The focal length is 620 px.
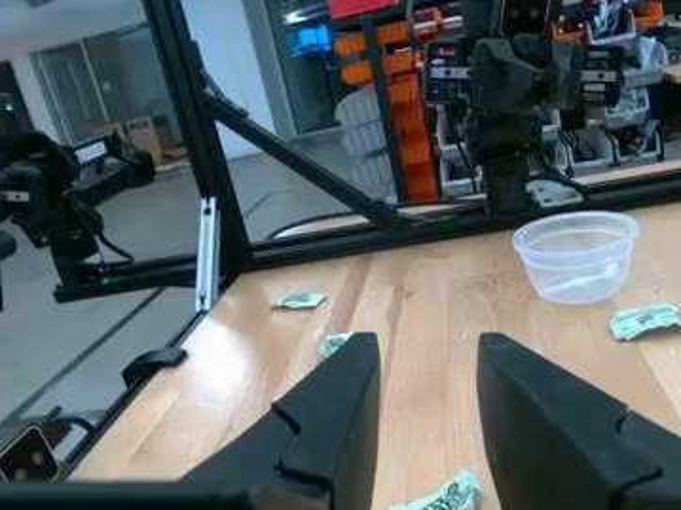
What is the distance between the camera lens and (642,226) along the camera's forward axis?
2.121 ft

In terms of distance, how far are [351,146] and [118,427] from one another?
235.5cm

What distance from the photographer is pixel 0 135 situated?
0.769 m

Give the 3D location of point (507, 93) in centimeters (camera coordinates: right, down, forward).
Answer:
(14.5, -14.0, 52.5)

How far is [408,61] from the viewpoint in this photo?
248.5cm

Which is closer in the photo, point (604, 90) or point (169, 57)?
point (604, 90)

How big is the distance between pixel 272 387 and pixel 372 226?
13.47 inches

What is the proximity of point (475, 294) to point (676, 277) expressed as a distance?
175 mm

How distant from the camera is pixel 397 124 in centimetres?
260.3

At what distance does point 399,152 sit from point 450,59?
2.110m

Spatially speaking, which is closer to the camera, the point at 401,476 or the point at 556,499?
the point at 556,499

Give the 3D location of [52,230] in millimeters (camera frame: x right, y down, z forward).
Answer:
(-368, -32, 795)

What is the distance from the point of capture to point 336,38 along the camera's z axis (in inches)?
101.81

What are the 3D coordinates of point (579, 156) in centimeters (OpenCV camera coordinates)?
(89.5, -36.9, 224.8)

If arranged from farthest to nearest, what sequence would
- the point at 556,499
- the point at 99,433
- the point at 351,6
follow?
the point at 351,6, the point at 99,433, the point at 556,499

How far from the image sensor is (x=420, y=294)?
2.000ft

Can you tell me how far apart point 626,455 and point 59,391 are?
2.836m

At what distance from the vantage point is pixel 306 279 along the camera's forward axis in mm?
735

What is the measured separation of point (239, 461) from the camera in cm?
6.3

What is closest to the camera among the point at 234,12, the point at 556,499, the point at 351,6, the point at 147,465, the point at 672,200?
the point at 556,499

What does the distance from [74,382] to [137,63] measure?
3583 mm

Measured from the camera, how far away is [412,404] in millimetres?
434

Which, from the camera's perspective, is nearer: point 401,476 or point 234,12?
point 401,476
